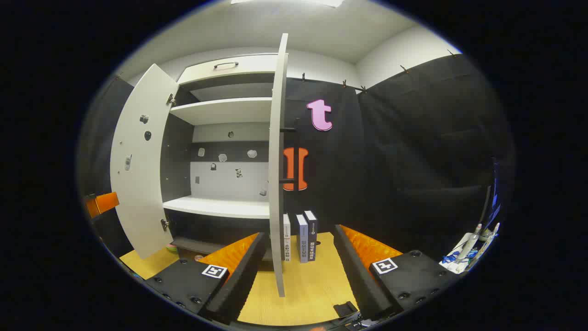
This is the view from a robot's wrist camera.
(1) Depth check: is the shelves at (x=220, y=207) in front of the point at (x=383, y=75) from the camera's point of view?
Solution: yes
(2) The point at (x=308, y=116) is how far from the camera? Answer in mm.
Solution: 1077
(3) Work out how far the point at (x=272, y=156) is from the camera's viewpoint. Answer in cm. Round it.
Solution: 23
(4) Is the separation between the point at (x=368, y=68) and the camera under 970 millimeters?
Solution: no
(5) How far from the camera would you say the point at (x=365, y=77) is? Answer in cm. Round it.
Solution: 145
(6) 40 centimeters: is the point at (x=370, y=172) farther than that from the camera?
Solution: yes
